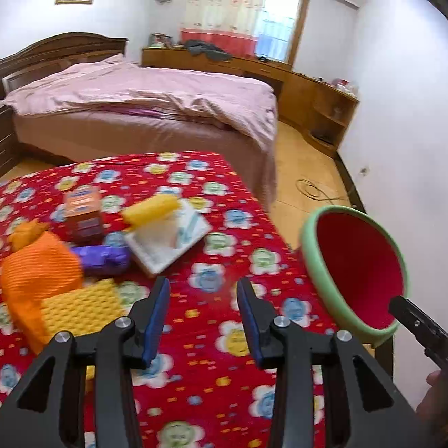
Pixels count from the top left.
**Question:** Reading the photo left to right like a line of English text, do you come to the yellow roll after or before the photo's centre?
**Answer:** Before.

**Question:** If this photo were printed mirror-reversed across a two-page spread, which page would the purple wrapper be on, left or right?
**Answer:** Right.

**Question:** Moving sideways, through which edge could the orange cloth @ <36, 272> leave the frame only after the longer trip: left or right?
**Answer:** Right.

